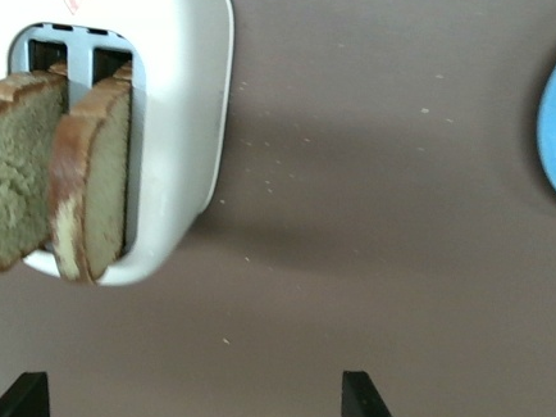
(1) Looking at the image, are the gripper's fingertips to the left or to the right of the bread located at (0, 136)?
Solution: right
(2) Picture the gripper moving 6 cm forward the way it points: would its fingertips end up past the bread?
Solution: nope
